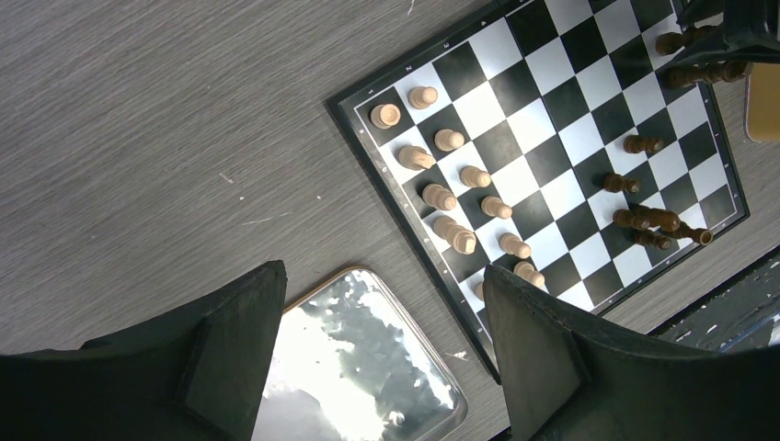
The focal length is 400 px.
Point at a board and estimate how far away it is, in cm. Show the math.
Pixel: (543, 69)
Edges: (411, 241), (662, 87)
Size in pixels = √((662 - 411)² + (241 - 87)²) = 294 px
Actual size ≈ 23.9 cm
Distance from the camera = focal length × actual size / size in pixels = 400 × 23.9 / 294 = 32.5 cm
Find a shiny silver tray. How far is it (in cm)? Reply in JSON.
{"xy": [361, 385], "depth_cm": 34.1}
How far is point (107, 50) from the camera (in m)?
0.255
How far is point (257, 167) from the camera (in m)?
0.289
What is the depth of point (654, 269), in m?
0.357
